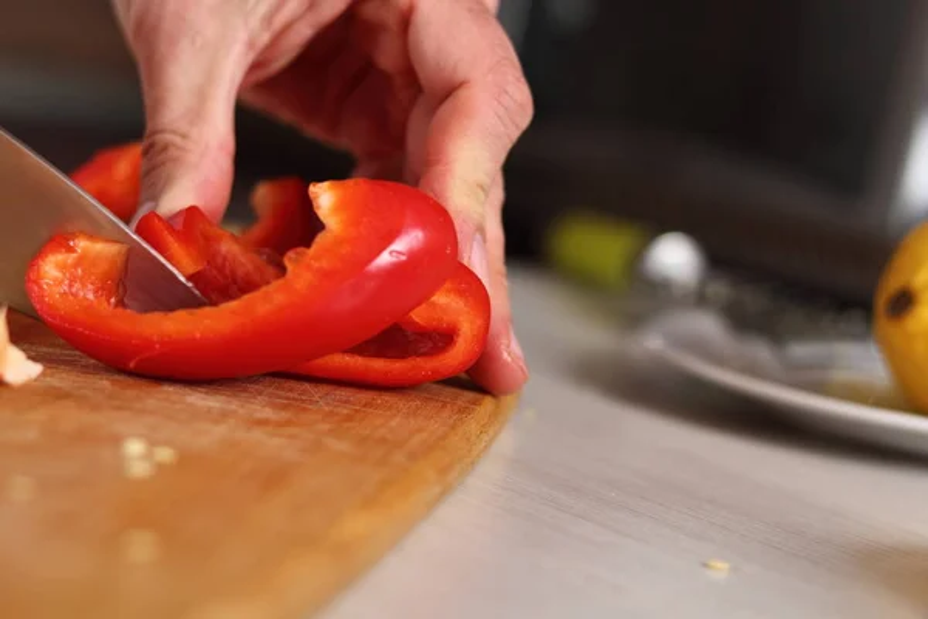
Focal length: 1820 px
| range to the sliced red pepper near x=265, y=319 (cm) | 34.8 |
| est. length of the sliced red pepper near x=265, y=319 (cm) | 8.0 |
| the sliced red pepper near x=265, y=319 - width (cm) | 3.6 |
